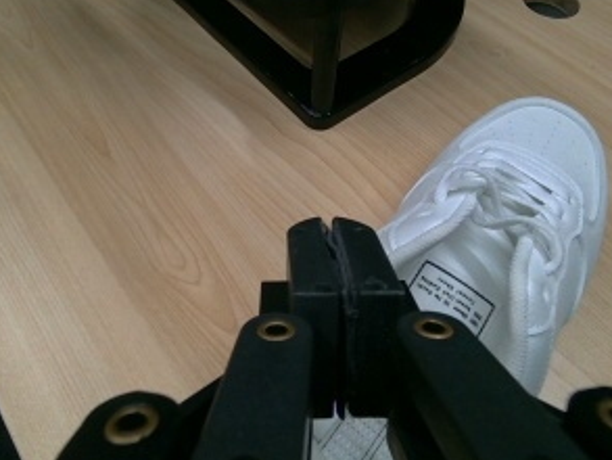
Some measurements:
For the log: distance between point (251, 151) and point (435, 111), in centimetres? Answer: 13.9
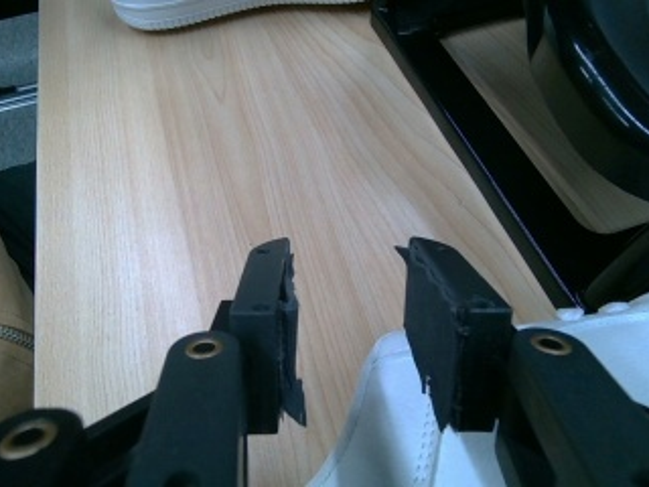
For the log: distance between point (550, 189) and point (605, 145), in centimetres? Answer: 10.2
